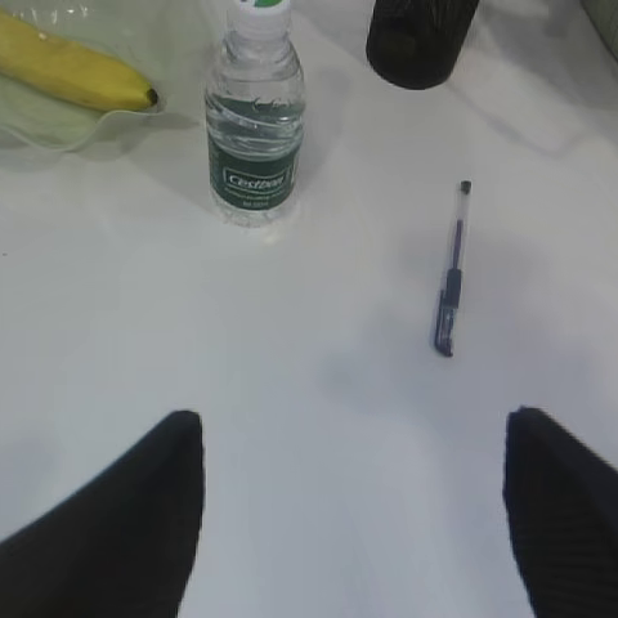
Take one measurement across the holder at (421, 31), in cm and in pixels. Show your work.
Real size ≈ 8.1 cm
Edge pixels: (366, 45), (462, 45)
Size in pixels = 462 - 366 = 96 px
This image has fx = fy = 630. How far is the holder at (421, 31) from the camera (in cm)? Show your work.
Distance from the camera = focal length × real size / size in pixels = 630 × 8.1 / 96 = 53.2 cm
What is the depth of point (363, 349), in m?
0.422
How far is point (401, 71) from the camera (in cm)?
53.3
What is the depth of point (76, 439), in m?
0.368
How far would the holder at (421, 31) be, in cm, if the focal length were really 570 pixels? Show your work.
Distance from the camera = focal length × real size / size in pixels = 570 × 8.1 / 96 = 48.1 cm
